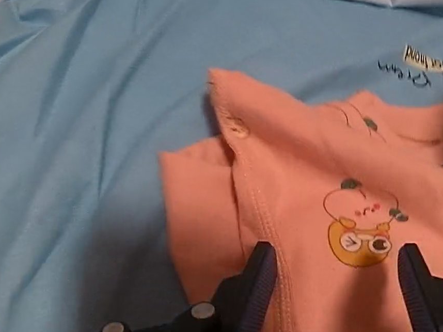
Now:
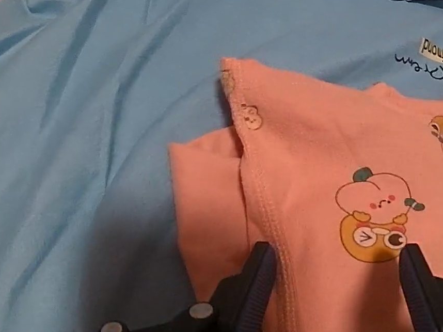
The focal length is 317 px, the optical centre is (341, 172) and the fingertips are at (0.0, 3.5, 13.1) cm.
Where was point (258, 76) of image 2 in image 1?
[245, 88]
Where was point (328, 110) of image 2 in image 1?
[314, 120]
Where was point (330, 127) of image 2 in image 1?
[316, 136]
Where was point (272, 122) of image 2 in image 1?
[259, 132]
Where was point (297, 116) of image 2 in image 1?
[283, 126]
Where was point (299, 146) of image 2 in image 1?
[286, 154]
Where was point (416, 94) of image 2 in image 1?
[399, 102]
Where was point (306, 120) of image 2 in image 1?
[293, 129]
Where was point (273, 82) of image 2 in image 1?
[259, 94]
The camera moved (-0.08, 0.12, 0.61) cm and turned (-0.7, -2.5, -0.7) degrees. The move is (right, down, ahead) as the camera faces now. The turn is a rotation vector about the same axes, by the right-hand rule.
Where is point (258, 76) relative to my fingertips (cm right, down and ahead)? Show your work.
In image 1: (245, 88)
Lens distortion: small
Corrected for the turn = (245, 88) rotated by (0.7, 2.5, 0.7) degrees = (261, 84)
Parallax in y = 84 − 76 = 8 px, too small to triangulate
Depth ≈ 14.4 cm
Right of the camera ≈ -4.0 cm
Down from the camera ≈ -4.6 cm
Offset = (right, down, depth) − fingertips = (-4.0, -4.6, 14.4) − (0.0, 3.5, 13.1) = (-4.0, -8.1, 1.3) cm
If I closed now, would that point be between the fingertips? no
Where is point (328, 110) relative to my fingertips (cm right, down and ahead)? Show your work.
In image 1: (314, 120)
Lens distortion: small
Corrected for the turn = (314, 120) rotated by (0.7, 2.5, 0.7) degrees = (329, 116)
Parallax in y = 116 − 110 = 6 px, too small to triangulate
Depth ≈ 15.1 cm
Right of the camera = (x − centre x) × depth ÷ focal length = (328 − 341) × 15.1 ÷ 317 = -0.6 cm
Down from the camera = (y − centre y) × depth ÷ focal length = (110 − 172) × 15.1 ÷ 317 = -3.0 cm
Offset = (right, down, depth) − fingertips = (-0.6, -3.0, 15.1) − (0.0, 3.5, 13.1) = (-0.6, -6.5, 2.0) cm
If I closed now, would that point be between the fingertips? no
